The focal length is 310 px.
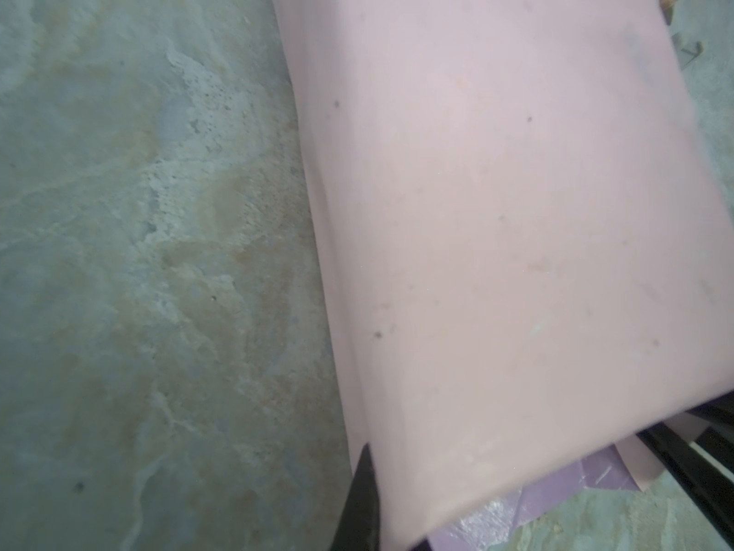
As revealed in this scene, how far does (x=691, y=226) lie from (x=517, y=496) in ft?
0.416

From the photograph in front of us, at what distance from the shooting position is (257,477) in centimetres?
10.9

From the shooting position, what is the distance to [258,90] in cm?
13.9

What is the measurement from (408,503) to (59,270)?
0.400 ft

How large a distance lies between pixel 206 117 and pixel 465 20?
0.104 m

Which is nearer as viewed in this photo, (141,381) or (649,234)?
(649,234)

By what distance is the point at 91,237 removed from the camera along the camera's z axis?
10.8 centimetres

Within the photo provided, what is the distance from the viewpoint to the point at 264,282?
0.123m

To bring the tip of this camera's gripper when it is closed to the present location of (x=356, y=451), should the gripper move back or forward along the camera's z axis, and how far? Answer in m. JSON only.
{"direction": "forward", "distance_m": 0.024}

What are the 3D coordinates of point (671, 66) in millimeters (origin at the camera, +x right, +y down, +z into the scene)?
(105, -67, 102)

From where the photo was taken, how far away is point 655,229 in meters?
0.076

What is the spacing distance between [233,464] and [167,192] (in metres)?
0.094

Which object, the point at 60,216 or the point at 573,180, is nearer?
the point at 573,180

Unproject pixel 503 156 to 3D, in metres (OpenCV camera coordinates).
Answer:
(0.030, -0.024, 0.067)

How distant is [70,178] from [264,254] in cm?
6.4

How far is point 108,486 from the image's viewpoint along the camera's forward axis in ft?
0.314

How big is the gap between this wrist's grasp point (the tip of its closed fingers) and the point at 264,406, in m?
0.047

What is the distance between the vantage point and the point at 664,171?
86 mm

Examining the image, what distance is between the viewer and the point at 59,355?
0.324ft

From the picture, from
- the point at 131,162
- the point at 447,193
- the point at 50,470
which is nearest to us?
the point at 447,193

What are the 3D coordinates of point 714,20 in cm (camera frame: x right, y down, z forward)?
(44.8, -30.7, 38.1)

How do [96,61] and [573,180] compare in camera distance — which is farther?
[96,61]

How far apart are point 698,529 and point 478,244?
276 millimetres

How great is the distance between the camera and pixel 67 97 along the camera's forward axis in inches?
4.50

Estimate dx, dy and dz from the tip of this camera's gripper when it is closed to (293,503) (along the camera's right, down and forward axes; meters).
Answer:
(-0.030, 0.024, 0.018)

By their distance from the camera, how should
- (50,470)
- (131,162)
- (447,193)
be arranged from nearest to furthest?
(447,193), (50,470), (131,162)

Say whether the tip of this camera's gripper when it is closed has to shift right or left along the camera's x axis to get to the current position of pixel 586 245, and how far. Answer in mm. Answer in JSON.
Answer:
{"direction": "right", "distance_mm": 45}
